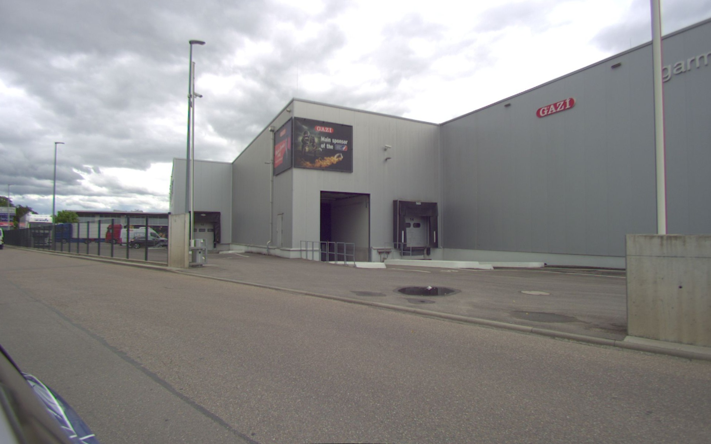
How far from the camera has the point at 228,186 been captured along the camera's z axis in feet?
138

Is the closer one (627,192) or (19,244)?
(627,192)

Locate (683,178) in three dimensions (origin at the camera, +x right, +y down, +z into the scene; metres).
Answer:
(13.22, -1.61, 14.62)

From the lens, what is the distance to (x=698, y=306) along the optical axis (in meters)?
4.57

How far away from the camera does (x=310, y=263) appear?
18.8m

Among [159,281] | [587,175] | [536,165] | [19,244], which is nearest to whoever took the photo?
[159,281]

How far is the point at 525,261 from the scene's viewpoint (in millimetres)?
20936

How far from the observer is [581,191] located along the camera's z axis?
716 inches

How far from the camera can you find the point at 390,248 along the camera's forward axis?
24898 millimetres

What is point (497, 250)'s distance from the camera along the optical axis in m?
22.6

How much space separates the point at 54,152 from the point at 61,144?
952mm

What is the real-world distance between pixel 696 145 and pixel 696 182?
139cm

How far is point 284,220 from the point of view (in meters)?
23.5

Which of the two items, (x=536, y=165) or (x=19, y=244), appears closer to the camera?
(x=536, y=165)

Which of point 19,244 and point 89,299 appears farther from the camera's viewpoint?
point 19,244

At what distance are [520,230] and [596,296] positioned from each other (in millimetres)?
13444

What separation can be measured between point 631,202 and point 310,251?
1619cm

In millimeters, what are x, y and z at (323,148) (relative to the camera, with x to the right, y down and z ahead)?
(-1665, -4408, 23110)

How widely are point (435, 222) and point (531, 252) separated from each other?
7056mm

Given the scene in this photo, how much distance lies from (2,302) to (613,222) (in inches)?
847

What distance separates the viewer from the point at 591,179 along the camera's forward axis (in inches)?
701

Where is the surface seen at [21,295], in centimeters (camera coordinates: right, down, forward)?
(-796, 176, 896)

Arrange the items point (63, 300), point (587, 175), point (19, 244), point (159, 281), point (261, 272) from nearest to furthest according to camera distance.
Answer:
point (63, 300)
point (159, 281)
point (261, 272)
point (587, 175)
point (19, 244)
